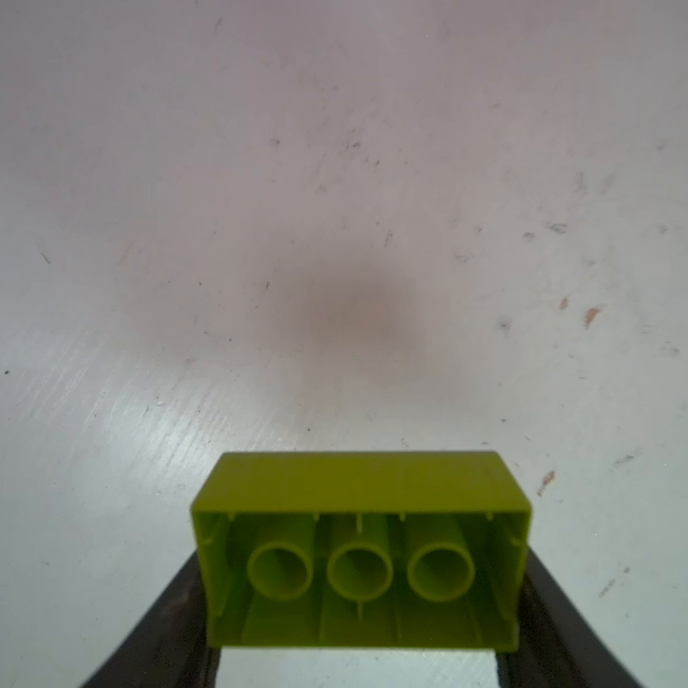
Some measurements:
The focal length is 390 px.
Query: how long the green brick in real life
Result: 6.0 cm
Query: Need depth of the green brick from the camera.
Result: 7.5 cm
